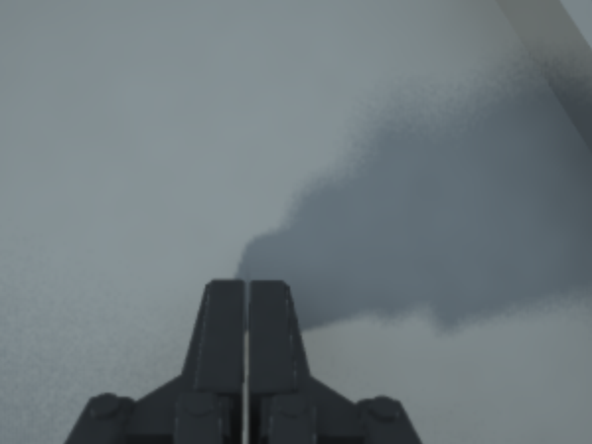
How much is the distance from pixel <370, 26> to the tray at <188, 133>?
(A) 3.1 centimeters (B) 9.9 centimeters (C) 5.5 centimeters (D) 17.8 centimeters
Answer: C
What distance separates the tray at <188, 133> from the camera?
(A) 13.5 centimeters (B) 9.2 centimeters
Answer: A
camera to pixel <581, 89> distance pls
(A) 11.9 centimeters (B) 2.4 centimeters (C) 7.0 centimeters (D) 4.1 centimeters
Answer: A
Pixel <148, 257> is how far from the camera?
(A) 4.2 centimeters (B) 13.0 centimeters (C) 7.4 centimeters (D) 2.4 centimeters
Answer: B
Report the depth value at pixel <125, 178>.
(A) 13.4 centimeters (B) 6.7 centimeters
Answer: A
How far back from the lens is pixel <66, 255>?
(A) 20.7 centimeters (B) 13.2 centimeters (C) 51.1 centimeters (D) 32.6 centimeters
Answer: B
